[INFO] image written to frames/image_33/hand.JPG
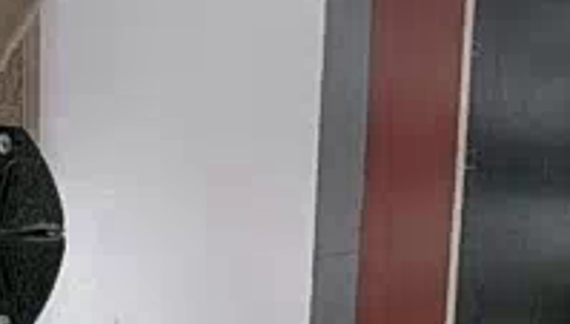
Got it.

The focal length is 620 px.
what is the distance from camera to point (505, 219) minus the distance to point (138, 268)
~322.0cm.
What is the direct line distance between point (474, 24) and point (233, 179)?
~287.1cm.
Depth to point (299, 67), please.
~40.3cm.
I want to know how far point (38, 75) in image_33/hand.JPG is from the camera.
~26.0cm.
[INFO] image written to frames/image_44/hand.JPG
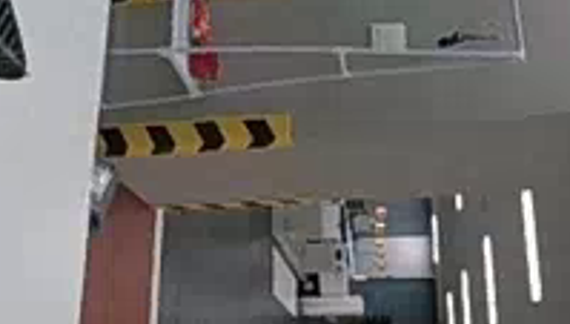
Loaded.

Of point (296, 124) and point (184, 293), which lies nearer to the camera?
Point (296, 124).
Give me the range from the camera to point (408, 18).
~234.4cm.
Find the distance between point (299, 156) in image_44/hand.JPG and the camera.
~240.3cm.
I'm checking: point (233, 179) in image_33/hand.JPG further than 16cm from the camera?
Yes.
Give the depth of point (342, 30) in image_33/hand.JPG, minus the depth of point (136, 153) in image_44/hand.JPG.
-36.9cm.
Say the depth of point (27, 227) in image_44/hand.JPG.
~51.0cm.
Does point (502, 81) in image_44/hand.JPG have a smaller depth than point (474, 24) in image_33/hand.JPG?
Yes.
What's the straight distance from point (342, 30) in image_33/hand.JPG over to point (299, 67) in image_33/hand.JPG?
~165.5cm.
